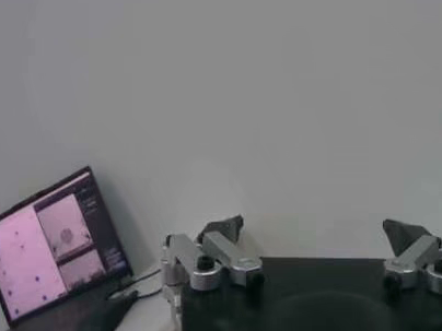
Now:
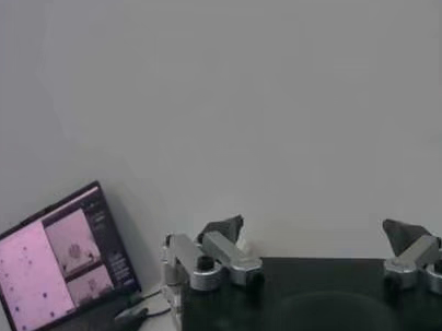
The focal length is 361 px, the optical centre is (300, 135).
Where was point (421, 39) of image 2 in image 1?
[411, 27]
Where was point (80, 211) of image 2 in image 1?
[72, 196]
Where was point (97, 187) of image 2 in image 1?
[89, 172]
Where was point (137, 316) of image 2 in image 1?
[127, 298]
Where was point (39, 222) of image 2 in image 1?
[31, 207]
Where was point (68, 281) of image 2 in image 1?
[60, 265]
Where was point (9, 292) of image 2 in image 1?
[1, 276]
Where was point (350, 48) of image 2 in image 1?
[341, 35]
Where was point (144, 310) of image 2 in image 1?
[135, 292]
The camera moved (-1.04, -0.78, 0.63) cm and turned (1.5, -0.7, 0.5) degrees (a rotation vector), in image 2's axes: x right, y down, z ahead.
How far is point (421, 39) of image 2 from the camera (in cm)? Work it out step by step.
Same point in image 1: (411, 27)
Lens distortion: small
Corrected for the turn = (411, 27) rotated by (-1.5, 0.7, -0.5) degrees = (414, 36)
Parallax in x = 414 - 421 = -7 px, too small to triangulate
Depth: about 63.3 cm
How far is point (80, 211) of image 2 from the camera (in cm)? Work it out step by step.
Same point in image 1: (72, 196)
Lens distortion: small
Corrected for the turn = (72, 196) rotated by (-1.5, 0.7, -0.5) degrees = (78, 207)
Parallax in y = 207 - 211 = -4 px, too small to triangulate
Depth: about 76.8 cm
